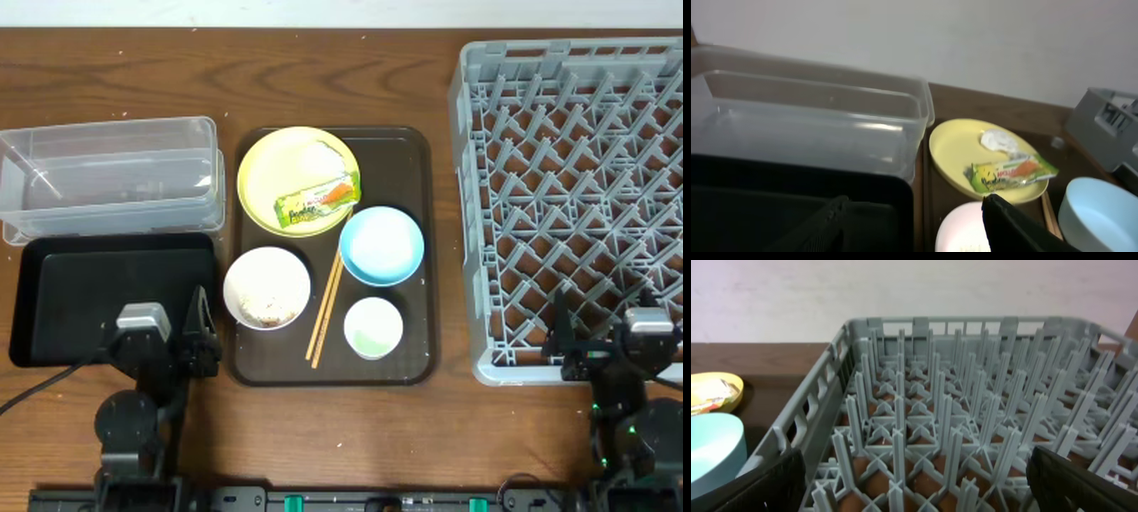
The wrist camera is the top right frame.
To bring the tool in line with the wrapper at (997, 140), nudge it right.
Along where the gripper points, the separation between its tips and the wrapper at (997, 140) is 26.7 cm.
